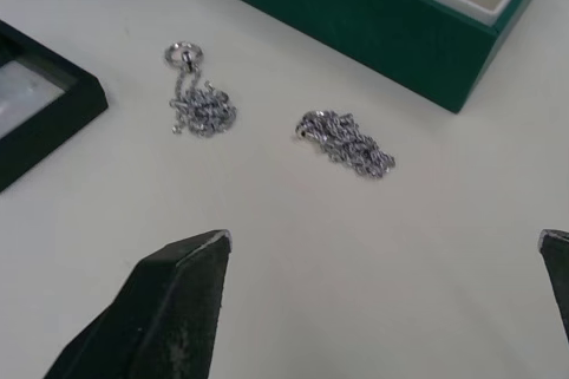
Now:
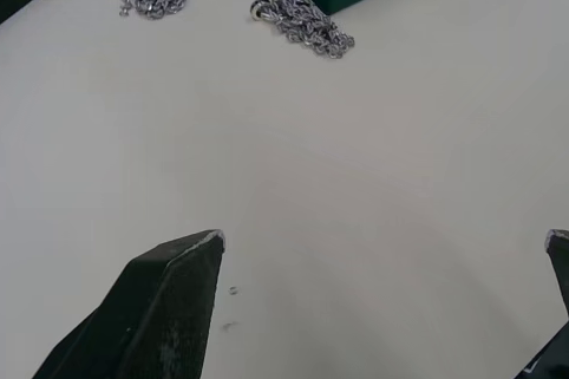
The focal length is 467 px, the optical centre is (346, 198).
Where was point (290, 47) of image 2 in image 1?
[333, 167]
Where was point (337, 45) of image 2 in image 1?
[378, 166]
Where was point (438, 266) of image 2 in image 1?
out of view
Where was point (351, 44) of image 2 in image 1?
[391, 164]
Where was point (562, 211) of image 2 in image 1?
out of view
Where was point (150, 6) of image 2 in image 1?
[202, 125]
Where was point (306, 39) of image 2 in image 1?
[348, 159]
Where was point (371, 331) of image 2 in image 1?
out of view
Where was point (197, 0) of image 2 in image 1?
[247, 117]
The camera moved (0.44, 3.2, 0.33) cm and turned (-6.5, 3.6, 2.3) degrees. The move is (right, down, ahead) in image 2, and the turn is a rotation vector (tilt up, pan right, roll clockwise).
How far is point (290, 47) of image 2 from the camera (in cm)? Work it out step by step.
In image 1: (333, 167)
Lens distortion: small
Without the rotation = (333, 167) rotated by (6.5, -3.6, -2.3) degrees = (301, 114)
Parallax in y = 114 − 47 = 67 px
Pixels from centre = 114 − 198 = -84 px
Depth = (focal length × move down − pixels from centre × move ahead) ÷ parallax = (467 × 3.2 − (-84) × 0.33) ÷ 67 = (1494.4 − (-27.72)) ÷ 67 = 1522.12 ÷ 67 = 22.7 cm
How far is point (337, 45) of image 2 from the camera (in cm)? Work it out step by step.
In image 1: (378, 166)
Lens distortion: small
Without the rotation = (378, 166) rotated by (6.5, -3.6, -2.3) degrees = (346, 112)
Parallax in y = 112 − 45 = 67 px
Pixels from centre = 112 − 198 = -86 px
Depth = (focal length × move down − pixels from centre × move ahead) ÷ parallax = (467 × 3.2 − (-86) × 0.33) ÷ 67 = (1494.4 − (-28.38)) ÷ 67 = 1522.78 ÷ 67 = 22.7 cm
